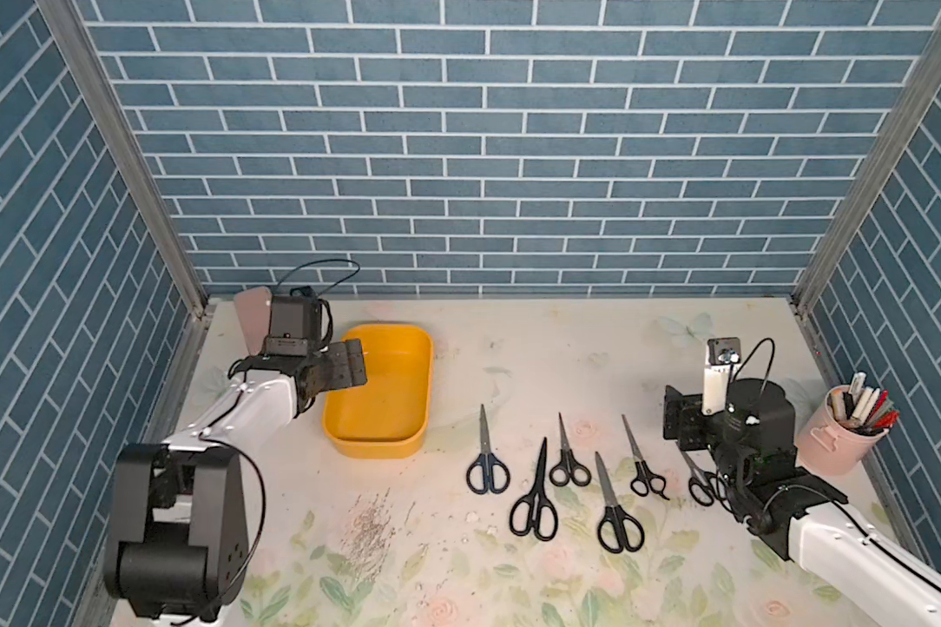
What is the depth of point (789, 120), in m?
0.987
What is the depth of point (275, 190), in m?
1.089
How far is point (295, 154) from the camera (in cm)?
104.2
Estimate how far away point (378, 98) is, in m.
0.956
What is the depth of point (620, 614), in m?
0.867
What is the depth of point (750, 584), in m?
0.895
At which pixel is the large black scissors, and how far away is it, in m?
(536, 512), 0.948 m
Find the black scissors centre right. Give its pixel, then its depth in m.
(619, 531), 0.930 m
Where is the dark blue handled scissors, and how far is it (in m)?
(487, 473), 0.991 m
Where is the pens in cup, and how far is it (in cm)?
(869, 408), 95.5 cm
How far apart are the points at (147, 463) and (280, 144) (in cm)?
66.9
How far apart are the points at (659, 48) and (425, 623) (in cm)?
85.4
